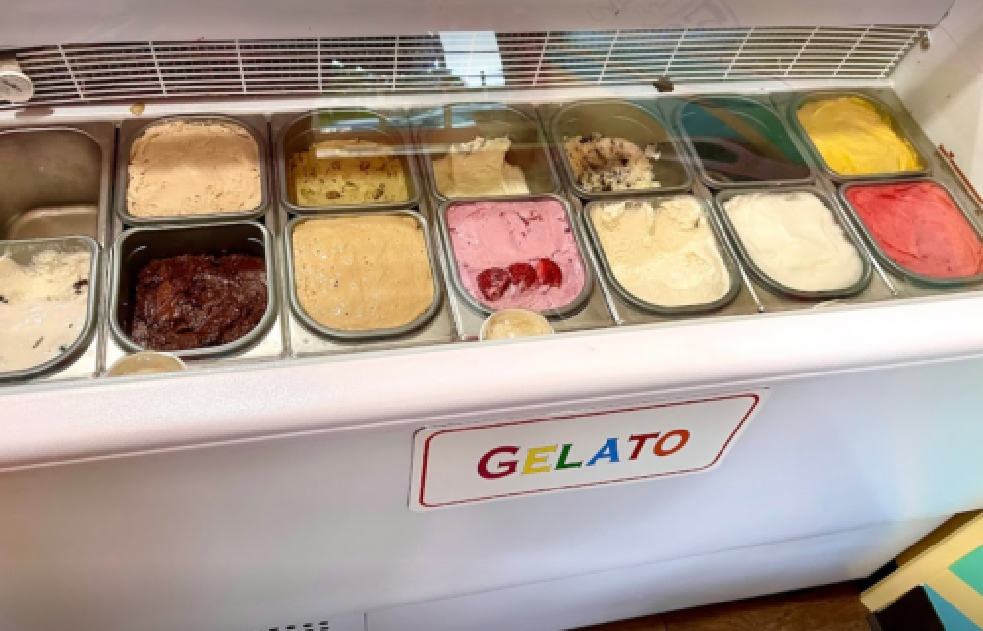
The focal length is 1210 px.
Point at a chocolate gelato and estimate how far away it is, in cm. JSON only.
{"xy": [199, 301], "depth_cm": 119.0}
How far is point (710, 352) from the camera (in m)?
1.037
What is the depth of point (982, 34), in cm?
129.8
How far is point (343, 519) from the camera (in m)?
1.143
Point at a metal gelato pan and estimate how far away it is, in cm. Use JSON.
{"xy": [177, 244], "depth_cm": 121.2}
